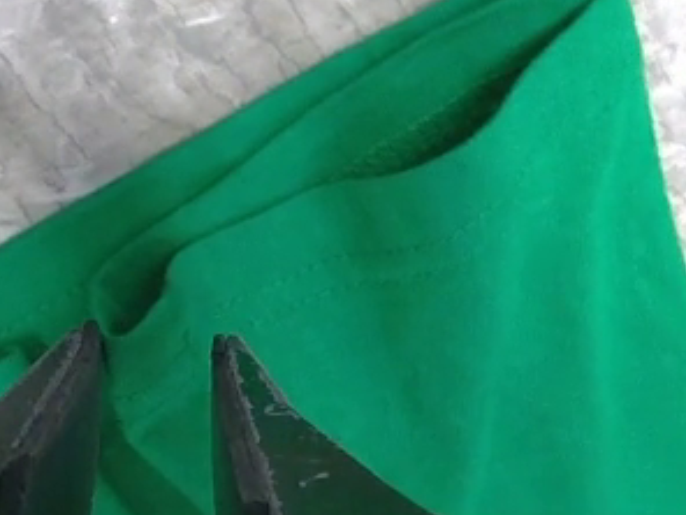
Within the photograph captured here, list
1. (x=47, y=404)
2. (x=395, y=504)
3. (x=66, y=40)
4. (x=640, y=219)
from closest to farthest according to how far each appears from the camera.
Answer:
1. (x=395, y=504)
2. (x=47, y=404)
3. (x=66, y=40)
4. (x=640, y=219)

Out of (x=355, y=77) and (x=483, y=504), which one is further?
(x=483, y=504)

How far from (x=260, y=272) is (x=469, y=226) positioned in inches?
1.63

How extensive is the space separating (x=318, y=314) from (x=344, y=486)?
0.09 metres

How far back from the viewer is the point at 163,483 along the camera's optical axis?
0.18 m

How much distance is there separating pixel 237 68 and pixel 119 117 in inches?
0.92

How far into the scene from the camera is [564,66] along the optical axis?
18.2 cm

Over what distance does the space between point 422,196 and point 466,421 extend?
1.97 inches

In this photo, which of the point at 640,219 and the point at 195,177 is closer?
the point at 195,177

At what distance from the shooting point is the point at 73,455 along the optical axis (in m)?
0.12

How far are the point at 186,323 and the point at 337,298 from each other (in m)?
0.03

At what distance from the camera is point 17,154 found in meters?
0.15

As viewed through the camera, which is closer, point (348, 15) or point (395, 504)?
point (395, 504)

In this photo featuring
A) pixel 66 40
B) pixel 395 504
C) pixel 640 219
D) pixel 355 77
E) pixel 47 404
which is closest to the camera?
pixel 395 504

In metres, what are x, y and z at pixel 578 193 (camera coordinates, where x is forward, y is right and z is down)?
(0.190, 0.046, -0.013)

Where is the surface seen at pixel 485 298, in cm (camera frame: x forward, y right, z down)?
(18.7, 2.7, 0.8)

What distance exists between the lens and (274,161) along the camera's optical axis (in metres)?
0.17

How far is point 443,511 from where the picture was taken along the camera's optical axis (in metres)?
0.20

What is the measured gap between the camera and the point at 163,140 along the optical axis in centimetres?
16.3

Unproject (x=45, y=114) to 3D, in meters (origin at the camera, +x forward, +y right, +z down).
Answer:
(0.153, -0.052, -0.025)

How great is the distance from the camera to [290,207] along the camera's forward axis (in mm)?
172

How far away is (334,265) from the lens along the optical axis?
178 mm
